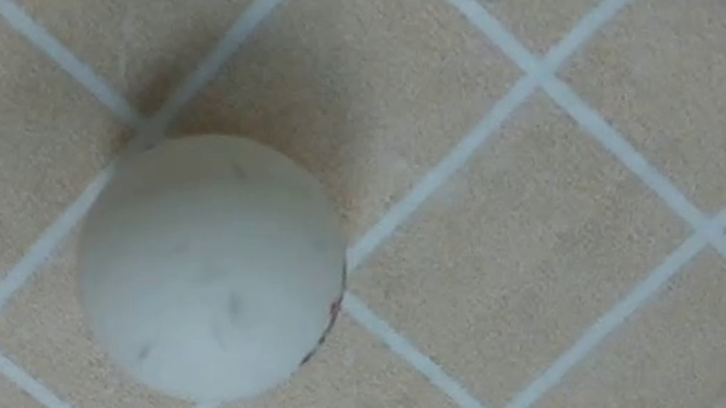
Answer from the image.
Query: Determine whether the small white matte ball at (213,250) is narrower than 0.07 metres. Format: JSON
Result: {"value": true}
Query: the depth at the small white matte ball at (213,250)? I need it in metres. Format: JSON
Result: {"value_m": 0.171}
